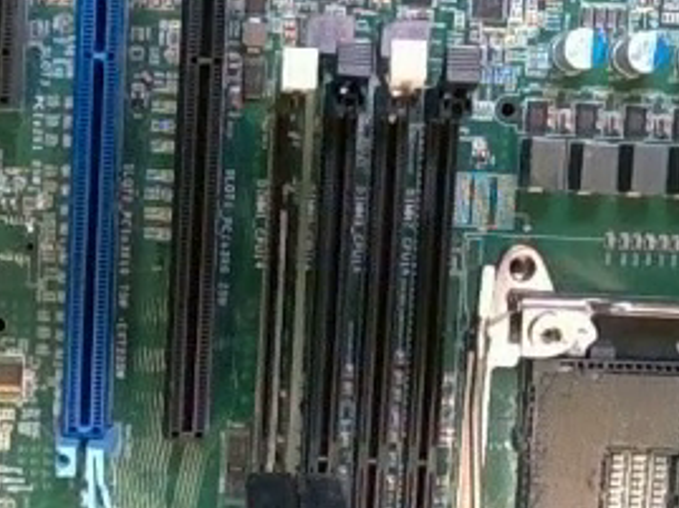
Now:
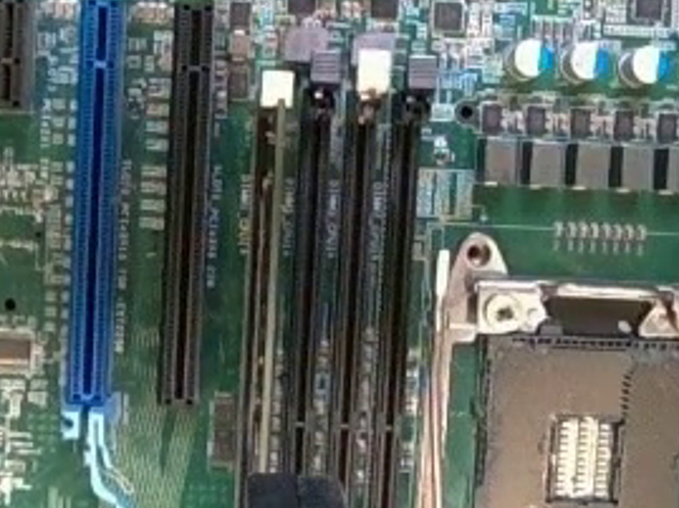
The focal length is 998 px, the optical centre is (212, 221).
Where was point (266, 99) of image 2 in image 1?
[286, 94]
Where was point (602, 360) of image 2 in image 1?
[658, 386]
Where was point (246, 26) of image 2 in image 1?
[262, 13]
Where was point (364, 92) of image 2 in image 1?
[396, 87]
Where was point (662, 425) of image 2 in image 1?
out of view
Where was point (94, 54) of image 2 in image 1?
[92, 44]
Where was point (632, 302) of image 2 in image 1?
out of view
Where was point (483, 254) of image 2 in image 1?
[526, 268]
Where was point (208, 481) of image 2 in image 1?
out of view
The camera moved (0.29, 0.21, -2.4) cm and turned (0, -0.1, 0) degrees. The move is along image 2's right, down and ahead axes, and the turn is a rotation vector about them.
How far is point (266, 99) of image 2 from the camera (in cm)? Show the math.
Same point in image 1: (286, 94)
Lens distortion: small
Without the rotation = (286, 94) rotated by (0, 0.1, 0) degrees = (288, 94)
Parallax in x = 288 - 266 = 22 px
Pixels from centre = 288 - 212 = 76 px
Depth = (focal length · move right - pixels from centre · move ahead) / parallax = (998 · 0.29 - 76 · (-2.4)) / 22 = (289.42 - (-182.4)) / 22 = 471.82 / 22 = 21.4 cm
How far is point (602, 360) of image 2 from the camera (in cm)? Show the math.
Same point in image 1: (658, 386)
Lens distortion: small
Without the rotation = (658, 386) rotated by (0, 0.1, 0) degrees = (660, 386)
Parallax in x = 660 - 602 = 58 px
Pixels from centre = 660 - 212 = 448 px
Depth = (focal length · move right - pixels from centre · move ahead) / parallax = (998 · 0.29 - 448 · (-2.4)) / 58 = (289.42 - (-1075.2)) / 58 = 1364.62 / 58 = 23.5 cm
